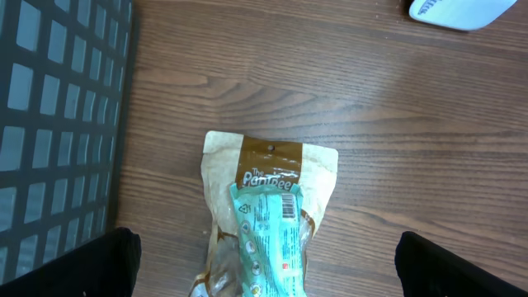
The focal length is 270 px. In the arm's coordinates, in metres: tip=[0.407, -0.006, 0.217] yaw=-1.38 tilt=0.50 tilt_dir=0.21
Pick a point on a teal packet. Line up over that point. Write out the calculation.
Teal packet: at (266, 205)
Spot straight below the gripper: (265, 189)
Offset right in the image ~ 0.001 m
Offset up in the image ~ -0.015 m
Image right, in the arm's axes = (cos(yaw), sin(yaw)) = (cos(-1.38), sin(-1.38)) = (0.190, -0.982)
Image up, in the arm's axes = (-sin(yaw), cos(yaw)) = (0.982, 0.190)
Move = offset right * image right + offset up * image up = 0.001 * (0.190, -0.982) + (-0.015) * (0.982, 0.190) = (-0.015, -0.004) m
Goal = tip + move = (0.407, -0.006) + (-0.015, -0.004) = (0.392, -0.010) m
Length of the move = sqrt((-0.015)**2 + (-0.004)**2) = 0.016 m
Lined up to begin with (within 0.02 m)? 0.016 < 0.02, so yes
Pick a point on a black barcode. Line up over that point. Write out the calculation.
Black barcode: at (289, 197)
Spot straight below the gripper: (265, 189)
Offset right in the image ~ 0.025 m
Offset up in the image ~ -0.008 m
Image right, in the arm's axes = (cos(yaw), sin(yaw)) = (cos(-1.38), sin(-1.38)) = (0.190, -0.982)
Image up, in the arm's axes = (-sin(yaw), cos(yaw)) = (0.982, 0.190)
Move = offset right * image right + offset up * image up = 0.025 * (0.190, -0.982) + (-0.008) * (0.982, 0.190) = (-0.003, -0.026) m
Goal = tip + move = (0.407, -0.006) + (-0.003, -0.026) = (0.404, -0.032) m
Length of the move = sqrt((-0.003)**2 + (-0.026)**2) = 0.026 m
Lined up to begin with (within 0.02 m)? 0.026 >= 0.02, so no
